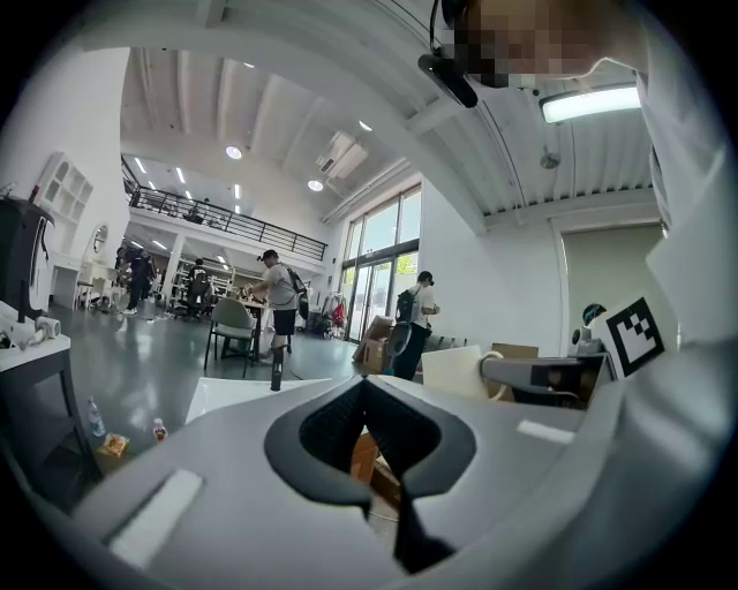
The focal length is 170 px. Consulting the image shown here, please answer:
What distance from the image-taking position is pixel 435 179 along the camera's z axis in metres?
1.64

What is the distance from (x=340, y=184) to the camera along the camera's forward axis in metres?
5.94

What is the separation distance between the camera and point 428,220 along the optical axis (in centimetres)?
341.6

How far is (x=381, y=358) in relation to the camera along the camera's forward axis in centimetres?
266.2

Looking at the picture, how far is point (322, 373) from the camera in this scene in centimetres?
219.6

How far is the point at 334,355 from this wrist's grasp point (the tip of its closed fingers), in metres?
3.51

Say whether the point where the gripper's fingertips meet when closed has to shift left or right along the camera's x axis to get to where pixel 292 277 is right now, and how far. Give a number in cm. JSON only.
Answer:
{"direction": "left", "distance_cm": 100.7}

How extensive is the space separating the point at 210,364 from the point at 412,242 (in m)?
4.33

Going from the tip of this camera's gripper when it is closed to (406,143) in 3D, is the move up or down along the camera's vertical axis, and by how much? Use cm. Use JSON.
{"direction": "up", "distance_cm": 140.9}

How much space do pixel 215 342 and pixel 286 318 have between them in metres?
0.94

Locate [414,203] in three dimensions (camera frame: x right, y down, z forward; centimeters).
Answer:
(131.4, -241.2, 432.7)

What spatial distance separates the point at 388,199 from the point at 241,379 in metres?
5.75

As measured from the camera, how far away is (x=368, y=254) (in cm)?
531.1

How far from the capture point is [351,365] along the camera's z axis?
281.3 centimetres

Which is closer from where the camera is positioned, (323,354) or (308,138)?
(323,354)

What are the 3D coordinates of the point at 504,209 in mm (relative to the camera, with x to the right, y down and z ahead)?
(2140, -1288, 2124)

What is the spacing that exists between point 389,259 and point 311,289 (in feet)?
14.02

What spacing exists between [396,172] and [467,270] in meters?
3.60

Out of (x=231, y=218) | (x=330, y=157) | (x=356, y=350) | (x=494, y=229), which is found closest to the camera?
(x=494, y=229)

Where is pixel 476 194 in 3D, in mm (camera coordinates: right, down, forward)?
(1548, -1375, 2006)

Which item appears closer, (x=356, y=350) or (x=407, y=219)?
(x=356, y=350)

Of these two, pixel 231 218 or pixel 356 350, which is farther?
pixel 231 218

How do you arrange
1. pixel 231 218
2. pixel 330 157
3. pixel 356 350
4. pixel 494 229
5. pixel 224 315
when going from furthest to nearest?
pixel 231 218 > pixel 330 157 > pixel 356 350 > pixel 494 229 > pixel 224 315

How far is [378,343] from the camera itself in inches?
109.88

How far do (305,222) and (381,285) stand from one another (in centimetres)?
451.1

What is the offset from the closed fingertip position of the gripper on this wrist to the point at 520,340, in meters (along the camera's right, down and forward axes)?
(2.070, 0.598, 1.735)

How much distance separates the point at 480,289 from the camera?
7.933ft
